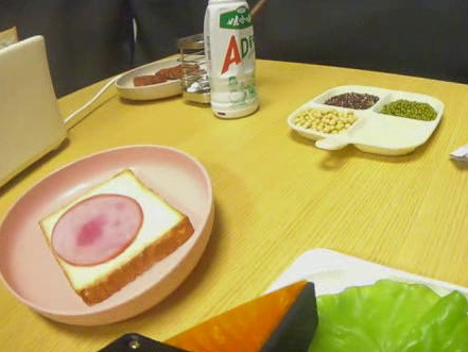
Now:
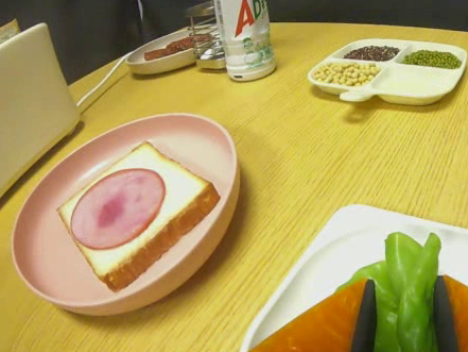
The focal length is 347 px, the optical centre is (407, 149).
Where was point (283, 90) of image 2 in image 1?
[263, 132]
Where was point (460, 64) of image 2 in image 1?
[435, 116]
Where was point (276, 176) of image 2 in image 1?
[249, 215]
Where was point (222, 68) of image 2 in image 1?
[207, 103]
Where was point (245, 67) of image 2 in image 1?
[229, 105]
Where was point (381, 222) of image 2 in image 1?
[344, 266]
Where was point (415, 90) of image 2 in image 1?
[389, 141]
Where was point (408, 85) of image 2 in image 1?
[382, 135]
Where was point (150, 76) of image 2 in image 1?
[137, 101]
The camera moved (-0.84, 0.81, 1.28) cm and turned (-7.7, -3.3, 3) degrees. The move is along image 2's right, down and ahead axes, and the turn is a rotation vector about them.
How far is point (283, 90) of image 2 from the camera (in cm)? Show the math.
In image 1: (263, 132)
Lens distortion: too large to triangulate
Depth ~ 37.2 cm
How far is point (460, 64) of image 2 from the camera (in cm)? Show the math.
In image 1: (435, 116)
Lens distortion: too large to triangulate
Depth ~ 38.4 cm
